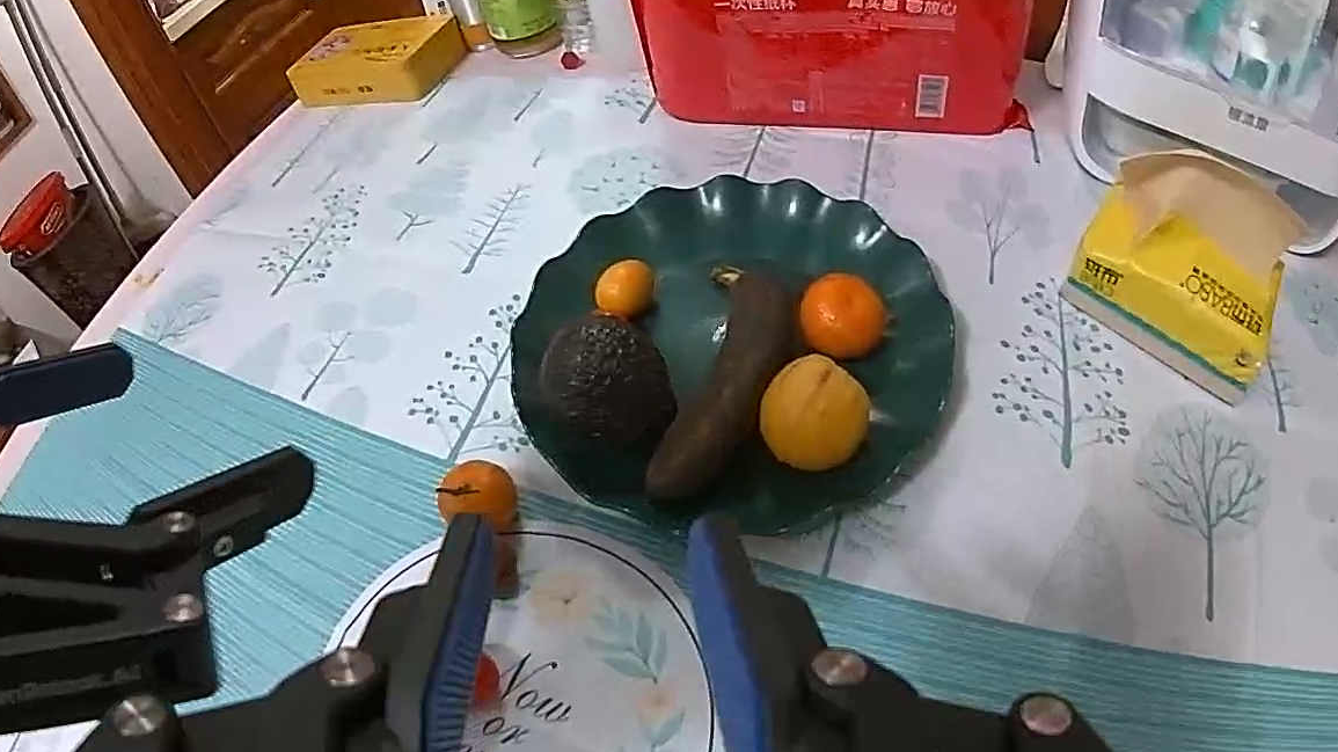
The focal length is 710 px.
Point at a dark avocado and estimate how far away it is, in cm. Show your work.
Location: (601, 369)
Edges: (544, 356), (676, 400)
Size in pixels = sqrt((676 - 544)**2 + (400 - 356)**2) = 139 px
Physical size ~ 6.7 cm
Distance = focal length * physical size / size in pixels = 710 * 6.7 / 139 = 34.2 cm
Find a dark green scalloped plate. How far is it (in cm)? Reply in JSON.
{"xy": [789, 227], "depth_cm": 42.4}
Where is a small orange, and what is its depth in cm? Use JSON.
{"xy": [840, 311], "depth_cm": 34.6}
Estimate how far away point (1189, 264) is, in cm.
28.3
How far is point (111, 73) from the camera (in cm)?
110.3
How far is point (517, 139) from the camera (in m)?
0.57
